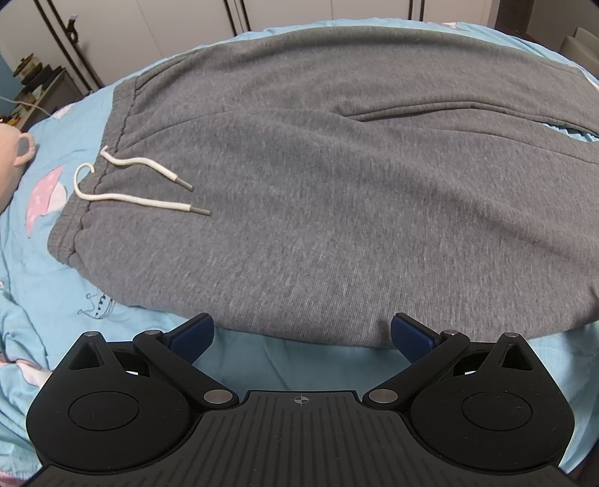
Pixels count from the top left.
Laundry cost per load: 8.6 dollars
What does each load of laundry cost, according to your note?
Each load of laundry costs 8.6 dollars.

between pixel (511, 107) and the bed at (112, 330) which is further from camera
Pixel (511, 107)

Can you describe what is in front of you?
A pair of grey pants with pale cords at the waist is laid out on a light blue printed bedsheet. My black gripper with blue-tipped fingers is at the bottom of the view. Pale cabinet doors with dark handles are in the background.

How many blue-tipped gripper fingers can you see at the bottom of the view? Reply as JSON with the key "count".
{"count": 2}

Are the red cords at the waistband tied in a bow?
No, they're white and lying loose.

